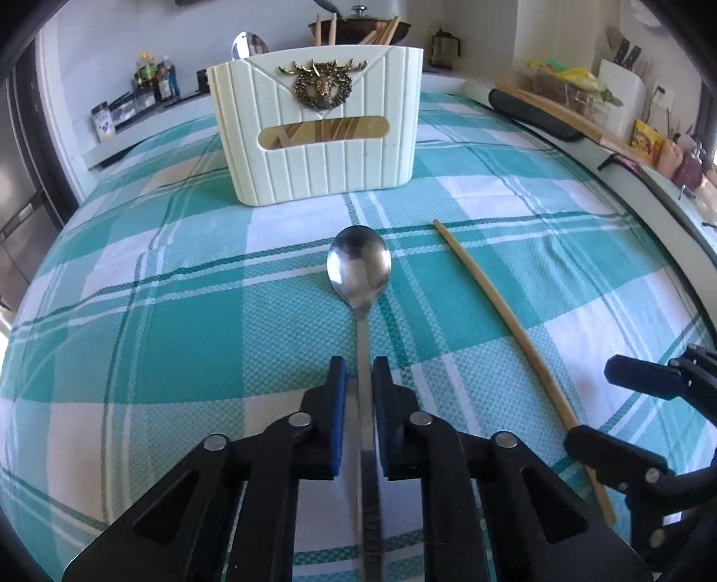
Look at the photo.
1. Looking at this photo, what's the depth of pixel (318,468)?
0.064 m
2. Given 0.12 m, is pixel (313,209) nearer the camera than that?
nope
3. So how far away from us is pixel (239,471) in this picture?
0.063 m
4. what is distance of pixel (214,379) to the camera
0.123 m
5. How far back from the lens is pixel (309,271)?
0.168 m
